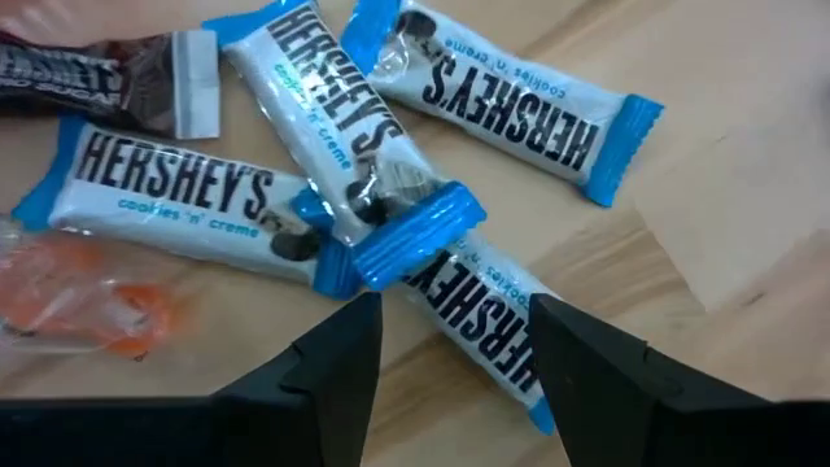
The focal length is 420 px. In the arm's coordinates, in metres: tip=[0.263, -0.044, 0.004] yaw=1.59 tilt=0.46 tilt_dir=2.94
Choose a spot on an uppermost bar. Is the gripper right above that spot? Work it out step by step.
Uppermost bar: pixel (340, 130)
Going straight down, the gripper lands at: (456, 310)
Error right in the picture ≈ -0.030 m
Error up in the picture ≈ 0.047 m
Picture right, in the arm's axes = (cos(yaw), sin(yaw)) = (cos(1.59), sin(1.59)) = (-0.019, 1.000)
Picture up, in the arm's axes = (-sin(yaw), cos(yaw)) = (-1.000, -0.019)
Move = error right · picture right + error up · picture up = -0.030 · (-0.019, 1.000) + 0.047 · (-1.000, -0.019) = (-0.046, -0.031) m
New position = tip + move = (0.263, -0.044) + (-0.046, -0.031) = (0.217, -0.075) m
Length of the move = √((-0.046)² + (-0.031)²) = 0.055 m
Lined up (within 0.02 m)? 0.055 ≥ 0.02, so no
